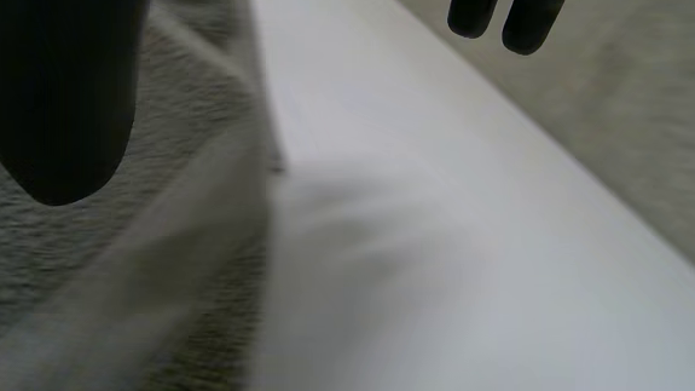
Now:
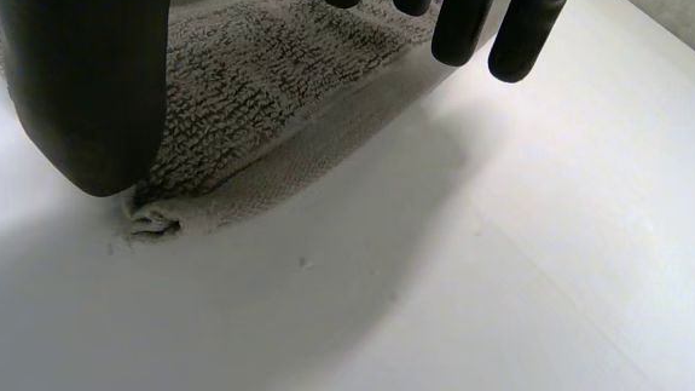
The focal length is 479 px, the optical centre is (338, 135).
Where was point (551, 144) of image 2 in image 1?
out of view
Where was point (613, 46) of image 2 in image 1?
out of view
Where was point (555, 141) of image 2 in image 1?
out of view
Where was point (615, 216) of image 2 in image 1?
out of view
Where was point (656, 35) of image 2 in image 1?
out of view
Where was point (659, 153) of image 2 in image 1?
out of view
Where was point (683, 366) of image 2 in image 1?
out of view
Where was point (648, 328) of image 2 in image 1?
out of view
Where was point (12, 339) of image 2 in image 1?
out of view
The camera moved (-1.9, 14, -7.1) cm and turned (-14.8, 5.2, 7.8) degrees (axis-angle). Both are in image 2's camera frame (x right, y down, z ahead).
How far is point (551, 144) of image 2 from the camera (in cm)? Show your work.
In image 1: out of view, so can't triangulate
Depth ≈ 20.3 cm
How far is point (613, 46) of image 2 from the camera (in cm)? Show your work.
In image 1: out of view, so can't triangulate
Depth ≈ 38.6 cm
